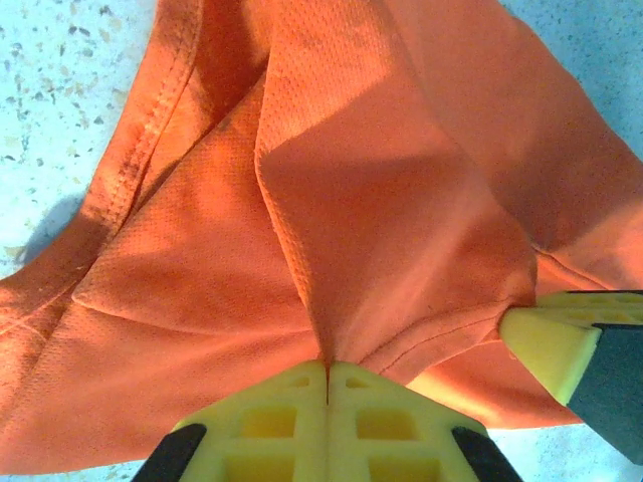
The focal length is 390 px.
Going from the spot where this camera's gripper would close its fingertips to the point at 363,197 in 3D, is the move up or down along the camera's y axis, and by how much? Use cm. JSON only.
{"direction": "up", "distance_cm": 5.0}

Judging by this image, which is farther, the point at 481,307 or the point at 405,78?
the point at 481,307

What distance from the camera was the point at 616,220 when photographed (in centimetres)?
27.2

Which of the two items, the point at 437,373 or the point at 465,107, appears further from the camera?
the point at 437,373

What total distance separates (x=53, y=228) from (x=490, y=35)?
214 mm

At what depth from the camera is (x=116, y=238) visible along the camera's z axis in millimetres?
130

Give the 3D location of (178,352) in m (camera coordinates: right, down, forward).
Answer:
(-0.056, 0.044, 0.152)

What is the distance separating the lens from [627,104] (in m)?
0.285

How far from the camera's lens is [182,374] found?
160 mm

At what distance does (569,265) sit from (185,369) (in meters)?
0.250

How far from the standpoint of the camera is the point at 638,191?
270 mm

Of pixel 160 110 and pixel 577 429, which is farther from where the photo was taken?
pixel 577 429

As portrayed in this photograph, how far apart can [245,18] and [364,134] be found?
0.060m

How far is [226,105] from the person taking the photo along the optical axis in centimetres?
14.0

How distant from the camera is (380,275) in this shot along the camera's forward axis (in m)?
0.136

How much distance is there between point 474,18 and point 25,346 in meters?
0.232

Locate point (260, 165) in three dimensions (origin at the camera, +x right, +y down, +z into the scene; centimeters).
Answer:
(-2.0, -2.4, 12.6)

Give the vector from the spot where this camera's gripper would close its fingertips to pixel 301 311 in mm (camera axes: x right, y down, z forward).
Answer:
(-10, -2, 81)

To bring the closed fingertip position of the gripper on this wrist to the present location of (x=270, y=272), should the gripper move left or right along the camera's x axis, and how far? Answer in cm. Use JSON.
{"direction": "left", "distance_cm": 2.2}

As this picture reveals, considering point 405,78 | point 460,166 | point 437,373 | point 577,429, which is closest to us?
point 405,78

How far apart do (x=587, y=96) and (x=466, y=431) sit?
0.856 feet

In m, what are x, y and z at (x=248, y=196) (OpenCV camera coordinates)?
(-0.027, -0.017, 0.147)

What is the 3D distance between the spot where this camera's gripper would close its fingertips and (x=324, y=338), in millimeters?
12

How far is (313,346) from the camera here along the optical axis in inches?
7.42

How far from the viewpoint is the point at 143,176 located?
13.6cm

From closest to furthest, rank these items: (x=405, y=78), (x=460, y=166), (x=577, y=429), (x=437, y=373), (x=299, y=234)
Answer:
1. (x=299, y=234)
2. (x=405, y=78)
3. (x=460, y=166)
4. (x=437, y=373)
5. (x=577, y=429)

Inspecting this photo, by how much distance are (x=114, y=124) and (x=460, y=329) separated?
156 mm
